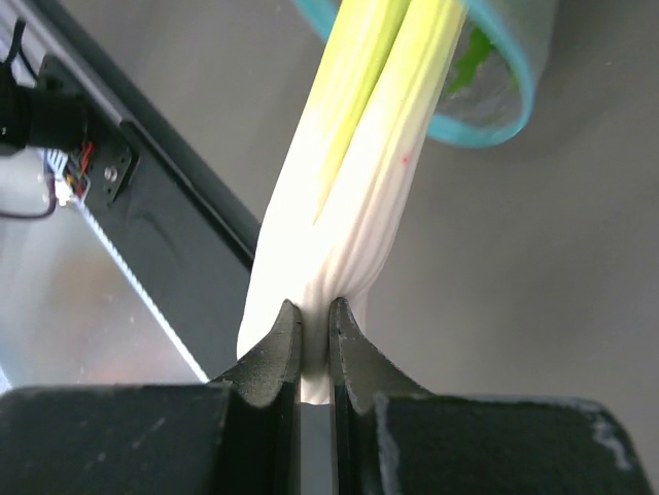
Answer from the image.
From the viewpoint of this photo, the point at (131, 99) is 41.9 cm away.
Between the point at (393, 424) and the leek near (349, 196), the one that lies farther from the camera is the leek near (349, 196).
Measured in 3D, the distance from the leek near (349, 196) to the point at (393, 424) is 10.6 cm.
